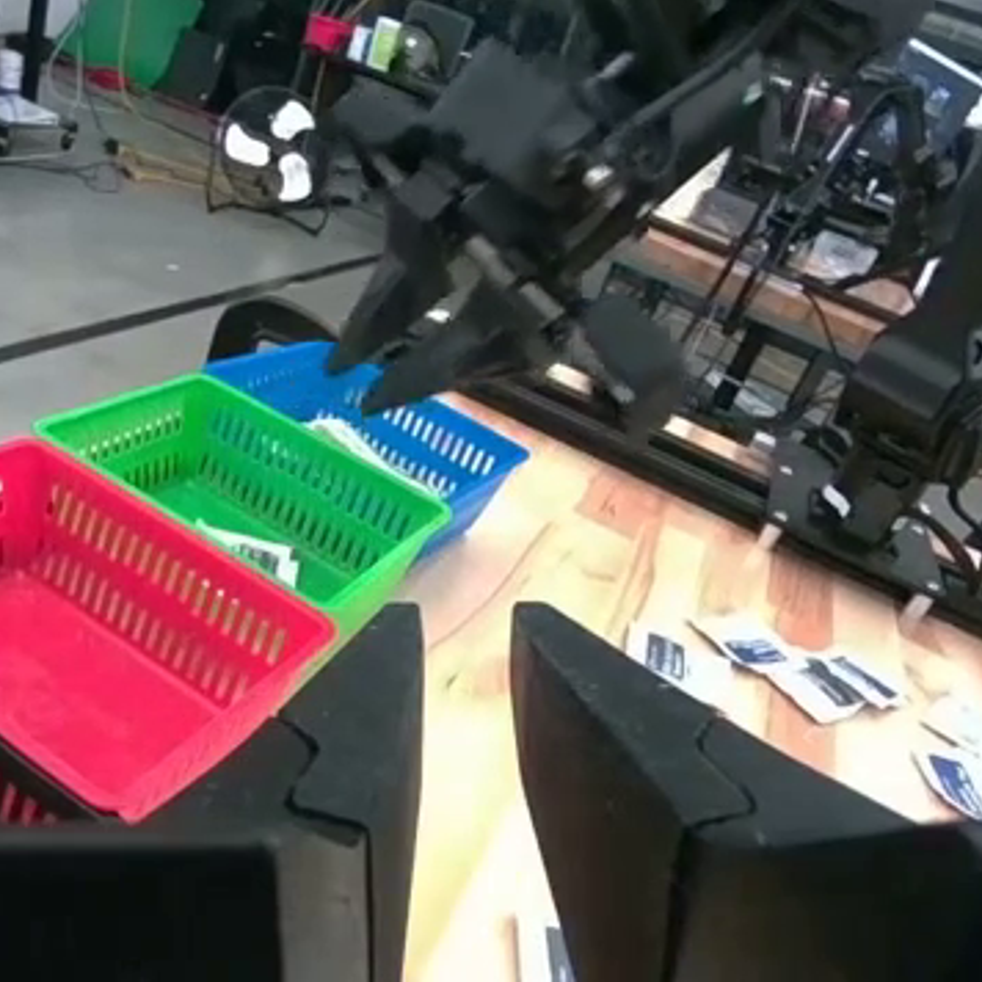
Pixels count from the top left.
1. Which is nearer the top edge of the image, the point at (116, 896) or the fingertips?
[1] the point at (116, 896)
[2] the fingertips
[2] the fingertips
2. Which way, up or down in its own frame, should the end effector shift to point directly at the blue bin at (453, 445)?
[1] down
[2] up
[1] down
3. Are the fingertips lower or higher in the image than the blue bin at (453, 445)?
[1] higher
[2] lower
[2] lower
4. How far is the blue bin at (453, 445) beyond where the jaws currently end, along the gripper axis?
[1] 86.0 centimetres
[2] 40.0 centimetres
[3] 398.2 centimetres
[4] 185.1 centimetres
[2] 40.0 centimetres
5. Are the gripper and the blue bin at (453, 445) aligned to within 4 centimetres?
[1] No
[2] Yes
[1] No
